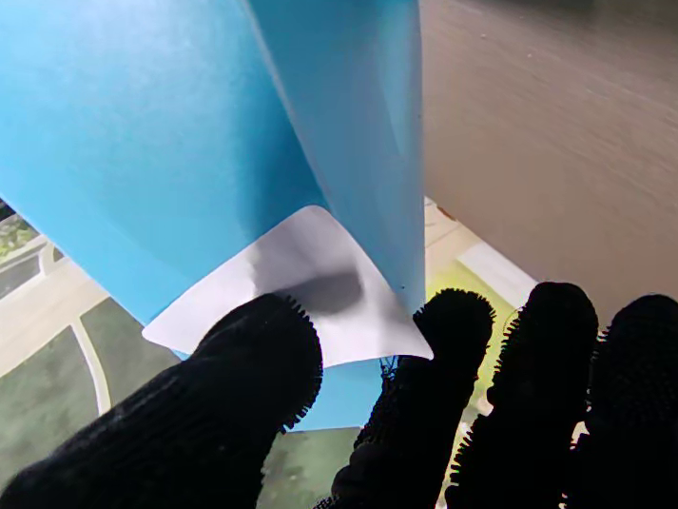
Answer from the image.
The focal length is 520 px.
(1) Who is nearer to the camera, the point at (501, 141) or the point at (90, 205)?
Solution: point at (90, 205)
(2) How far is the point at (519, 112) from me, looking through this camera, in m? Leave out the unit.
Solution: 0.330
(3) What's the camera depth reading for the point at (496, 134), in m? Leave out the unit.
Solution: 0.373
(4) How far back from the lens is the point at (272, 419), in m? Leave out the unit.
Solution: 0.080
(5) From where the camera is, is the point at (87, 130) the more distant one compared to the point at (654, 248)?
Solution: no
